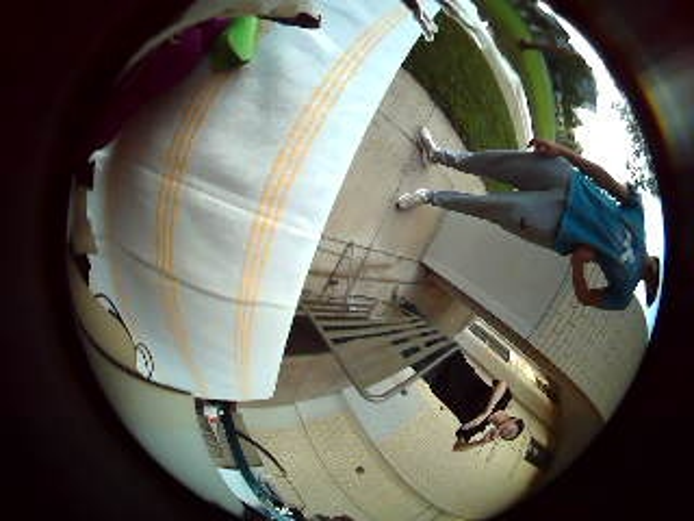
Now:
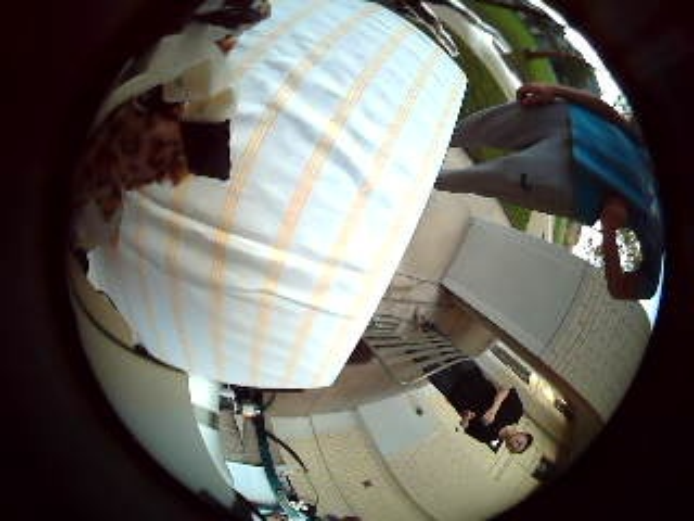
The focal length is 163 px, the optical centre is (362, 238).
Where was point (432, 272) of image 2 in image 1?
[412, 250]
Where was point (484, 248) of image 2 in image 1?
[467, 225]
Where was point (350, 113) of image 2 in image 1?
out of view
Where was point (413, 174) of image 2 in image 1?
[366, 23]
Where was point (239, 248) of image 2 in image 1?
out of view
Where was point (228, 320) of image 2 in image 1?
out of view
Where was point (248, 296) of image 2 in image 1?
out of view
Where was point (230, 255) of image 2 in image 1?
out of view
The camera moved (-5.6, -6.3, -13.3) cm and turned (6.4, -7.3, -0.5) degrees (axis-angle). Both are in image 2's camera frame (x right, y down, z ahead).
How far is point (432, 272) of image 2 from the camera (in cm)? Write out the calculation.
Same point in image 1: (412, 250)
Lens distortion: small
Corrected for the turn = (412, 250) rotated by (-6.4, 7.3, 0.5) degrees = (437, 270)
Shift in x = 437 − 432 = 5 px, too small to triangulate
Depth by eye ≈ 148.9 cm
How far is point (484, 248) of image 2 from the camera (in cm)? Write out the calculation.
Same point in image 1: (467, 225)
Lens distortion: too large to triangulate
Depth by eye ≈ 128.9 cm
